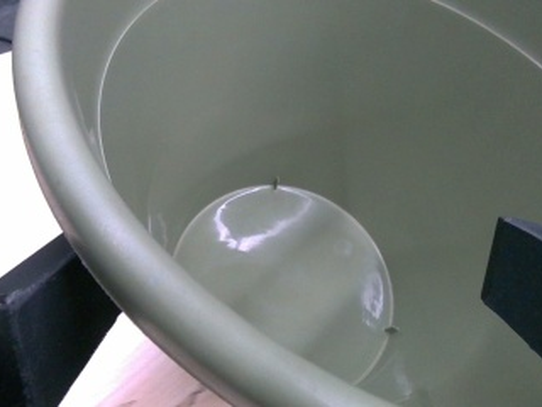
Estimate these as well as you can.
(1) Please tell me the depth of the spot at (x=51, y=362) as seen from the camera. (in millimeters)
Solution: 61
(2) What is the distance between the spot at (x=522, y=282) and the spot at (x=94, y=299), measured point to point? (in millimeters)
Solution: 88
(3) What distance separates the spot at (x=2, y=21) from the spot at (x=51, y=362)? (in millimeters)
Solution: 1714
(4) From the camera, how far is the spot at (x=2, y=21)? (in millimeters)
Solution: 1324
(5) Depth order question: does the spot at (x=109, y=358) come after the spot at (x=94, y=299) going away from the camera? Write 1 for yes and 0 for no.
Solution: 1
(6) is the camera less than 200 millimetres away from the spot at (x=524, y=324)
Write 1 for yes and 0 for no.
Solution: 1
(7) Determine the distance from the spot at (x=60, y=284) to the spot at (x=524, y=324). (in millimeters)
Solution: 92
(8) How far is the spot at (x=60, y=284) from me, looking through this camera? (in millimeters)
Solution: 62
